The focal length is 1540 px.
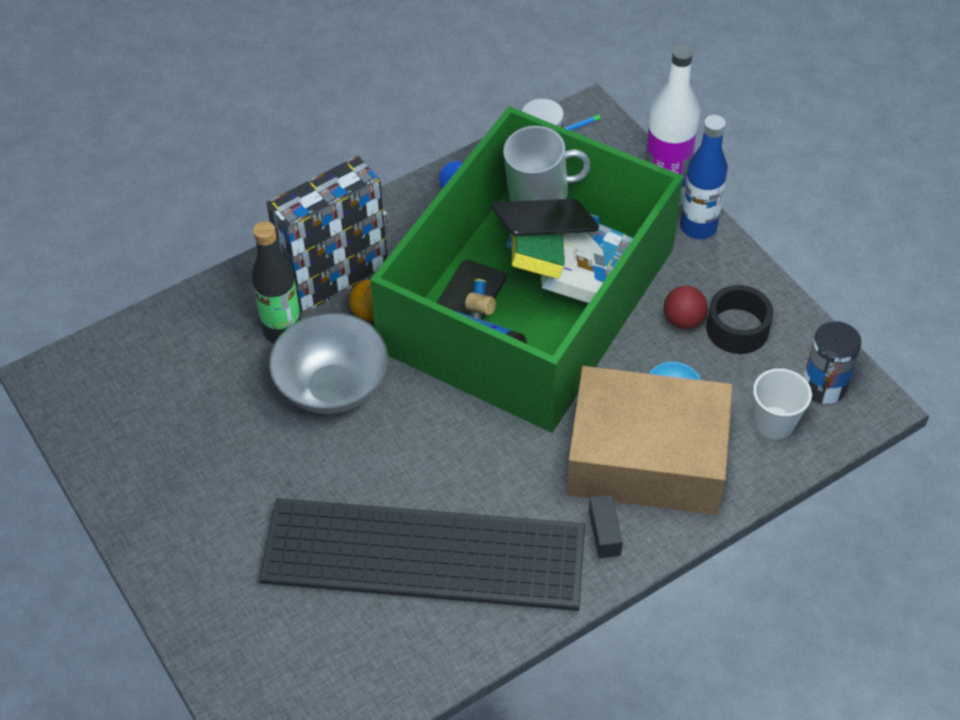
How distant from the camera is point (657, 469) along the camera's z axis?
2.08 metres

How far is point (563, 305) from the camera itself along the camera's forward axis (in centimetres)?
236.4

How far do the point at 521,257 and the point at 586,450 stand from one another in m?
0.30

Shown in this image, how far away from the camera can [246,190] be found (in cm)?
375.3

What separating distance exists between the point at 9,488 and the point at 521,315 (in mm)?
1434

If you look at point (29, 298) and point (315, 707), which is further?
point (29, 298)

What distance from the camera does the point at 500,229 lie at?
2.46m

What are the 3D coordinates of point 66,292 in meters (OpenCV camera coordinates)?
(-0.960, -0.157, 3.569)

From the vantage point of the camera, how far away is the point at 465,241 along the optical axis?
95.74 inches

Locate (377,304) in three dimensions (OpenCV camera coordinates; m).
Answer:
(-0.148, -0.080, 2.221)

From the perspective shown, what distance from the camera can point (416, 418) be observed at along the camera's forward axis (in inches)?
88.45

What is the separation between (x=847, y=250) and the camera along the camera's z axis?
3622mm

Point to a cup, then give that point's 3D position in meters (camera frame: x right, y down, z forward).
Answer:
(779, 402), at (0.436, 0.062, 2.238)

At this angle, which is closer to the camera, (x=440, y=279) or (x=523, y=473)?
(x=523, y=473)

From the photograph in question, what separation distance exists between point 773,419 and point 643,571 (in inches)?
11.35

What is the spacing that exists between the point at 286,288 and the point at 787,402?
2.446 ft

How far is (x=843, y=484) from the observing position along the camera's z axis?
3.24m

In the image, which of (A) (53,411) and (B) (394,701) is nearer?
(B) (394,701)

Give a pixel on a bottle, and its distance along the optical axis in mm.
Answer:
[674, 119], 2328 mm
